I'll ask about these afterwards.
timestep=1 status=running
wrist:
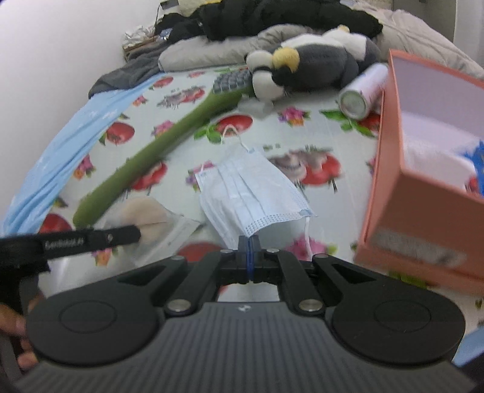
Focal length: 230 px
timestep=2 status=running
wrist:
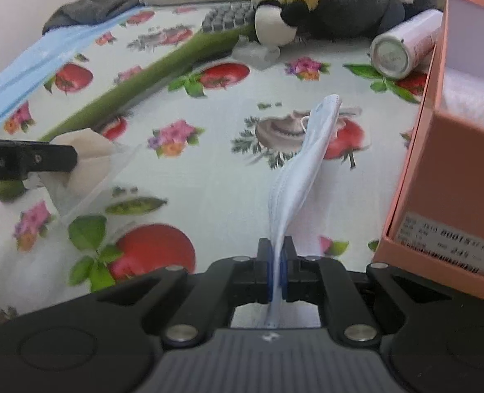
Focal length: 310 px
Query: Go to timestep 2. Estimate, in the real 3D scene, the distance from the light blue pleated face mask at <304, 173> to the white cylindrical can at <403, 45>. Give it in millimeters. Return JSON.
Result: {"estimate_mm": 243}
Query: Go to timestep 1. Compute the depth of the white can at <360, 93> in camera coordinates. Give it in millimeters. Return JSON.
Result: {"estimate_mm": 302}
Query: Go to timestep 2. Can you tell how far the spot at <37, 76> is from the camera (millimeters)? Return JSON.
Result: {"estimate_mm": 473}
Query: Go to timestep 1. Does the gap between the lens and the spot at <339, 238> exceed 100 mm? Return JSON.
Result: {"estimate": true}
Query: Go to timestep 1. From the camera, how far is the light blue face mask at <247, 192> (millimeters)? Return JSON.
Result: {"estimate_mm": 184}
